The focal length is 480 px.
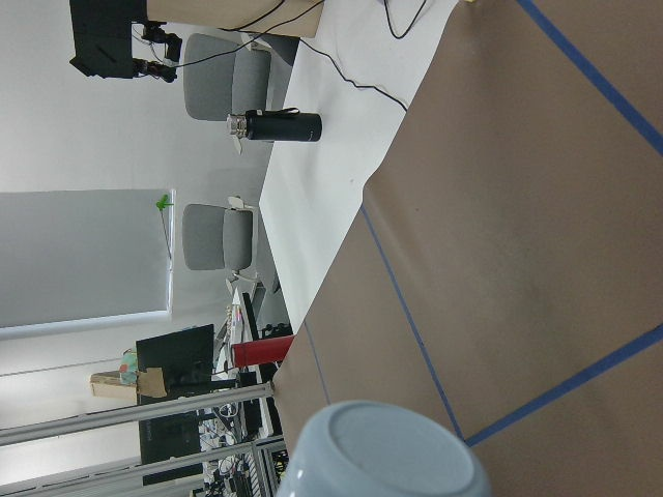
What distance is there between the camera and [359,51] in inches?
39.14

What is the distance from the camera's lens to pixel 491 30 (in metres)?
0.504

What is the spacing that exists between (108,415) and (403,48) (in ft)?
3.566

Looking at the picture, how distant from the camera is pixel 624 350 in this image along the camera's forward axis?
15.50 inches

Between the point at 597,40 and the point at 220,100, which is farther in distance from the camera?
the point at 220,100

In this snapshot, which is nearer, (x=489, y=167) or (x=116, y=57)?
(x=489, y=167)

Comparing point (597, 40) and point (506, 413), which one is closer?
point (597, 40)

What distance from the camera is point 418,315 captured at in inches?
26.53

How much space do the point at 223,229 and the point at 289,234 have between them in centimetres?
164.0

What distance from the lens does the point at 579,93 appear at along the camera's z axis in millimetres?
415

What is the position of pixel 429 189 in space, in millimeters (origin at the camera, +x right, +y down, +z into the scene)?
(126, -74, 626)

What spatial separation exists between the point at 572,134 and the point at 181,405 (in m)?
1.161

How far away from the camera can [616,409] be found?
1.322 feet

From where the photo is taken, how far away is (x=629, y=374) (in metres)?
0.391

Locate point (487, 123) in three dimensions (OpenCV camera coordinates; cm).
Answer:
(16.8, -13.4, 52.1)

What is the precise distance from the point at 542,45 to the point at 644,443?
357 mm

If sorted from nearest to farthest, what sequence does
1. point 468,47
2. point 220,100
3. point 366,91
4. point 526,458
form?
point 526,458, point 468,47, point 366,91, point 220,100

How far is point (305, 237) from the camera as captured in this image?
136.8 centimetres

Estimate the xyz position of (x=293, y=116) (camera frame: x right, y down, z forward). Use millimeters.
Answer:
(-95, -319, 1168)

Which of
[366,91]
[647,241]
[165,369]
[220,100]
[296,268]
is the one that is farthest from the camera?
[220,100]

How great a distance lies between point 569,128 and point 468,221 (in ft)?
0.528

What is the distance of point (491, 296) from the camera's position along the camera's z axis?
21.03 inches

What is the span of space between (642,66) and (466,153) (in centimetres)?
21.0
